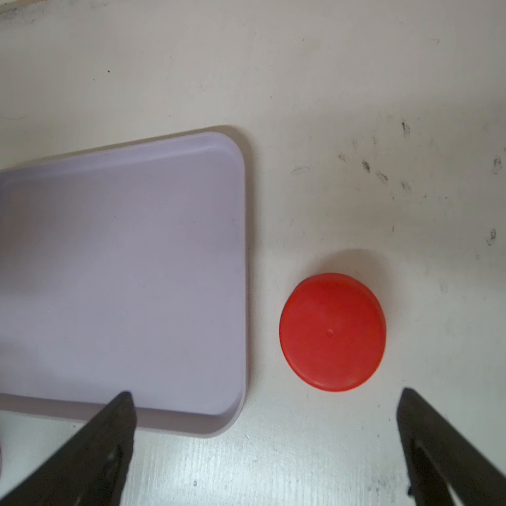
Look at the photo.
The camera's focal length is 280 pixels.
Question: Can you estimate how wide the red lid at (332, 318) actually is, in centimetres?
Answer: 6.4 centimetres

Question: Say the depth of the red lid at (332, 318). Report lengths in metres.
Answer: 0.177 metres

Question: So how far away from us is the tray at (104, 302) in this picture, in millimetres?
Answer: 255 millimetres

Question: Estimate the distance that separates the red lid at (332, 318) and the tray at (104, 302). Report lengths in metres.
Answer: 0.201 metres

